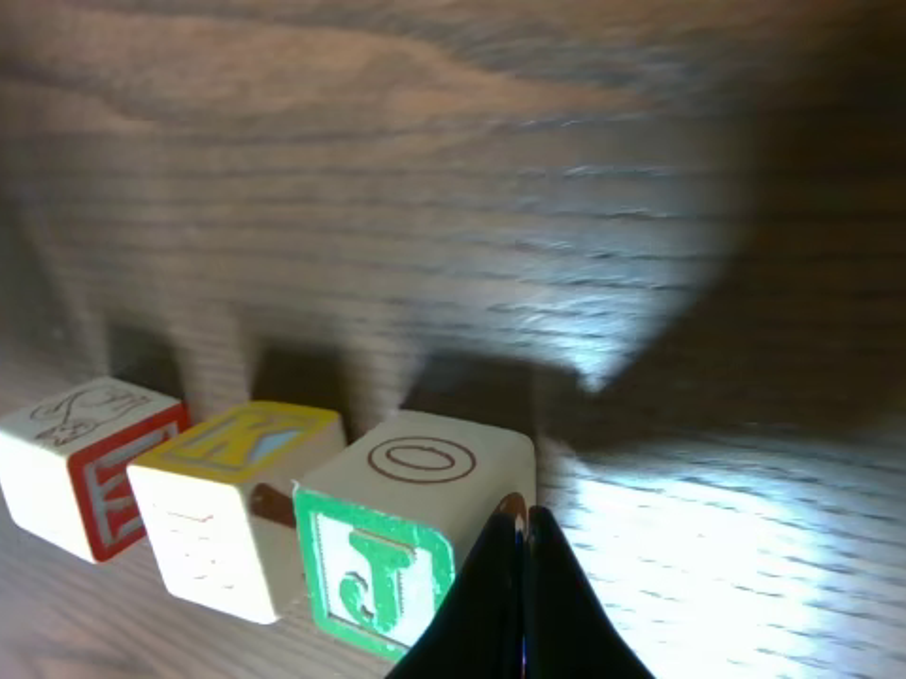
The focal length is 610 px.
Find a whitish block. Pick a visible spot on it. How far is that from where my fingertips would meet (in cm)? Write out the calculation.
Where the fingertips would meet: at (508, 561), depth ≈ 9.5 cm
Whitish block: at (65, 444), depth ≈ 13.2 cm
Forward = object depth - fingertip depth = 13.2 - 9.5 = 3.7 cm
Right of the fingertips ≈ -9.6 cm
Down from the fingertips ≈ -1.2 cm
Distance = sqrt(forward^2 + right^2 + down^2) = sqrt(3.7^2 + (-9.6)^2 + (-1.2)^2) = 10.4 cm
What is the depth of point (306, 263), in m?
0.12
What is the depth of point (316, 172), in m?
0.11
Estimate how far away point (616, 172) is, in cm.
8.8
